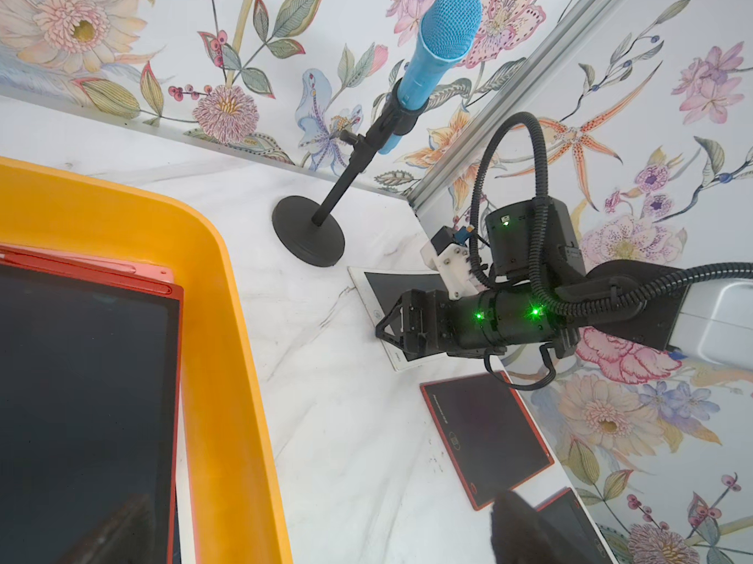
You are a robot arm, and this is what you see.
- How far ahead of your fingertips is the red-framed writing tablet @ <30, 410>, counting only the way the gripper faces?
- 4.3 inches.
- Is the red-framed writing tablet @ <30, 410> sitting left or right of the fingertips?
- Left.
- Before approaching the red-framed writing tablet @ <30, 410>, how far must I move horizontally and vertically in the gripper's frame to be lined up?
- Left by 7.0 inches and down by 2.6 inches.
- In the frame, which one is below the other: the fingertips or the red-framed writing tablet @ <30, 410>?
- The fingertips.
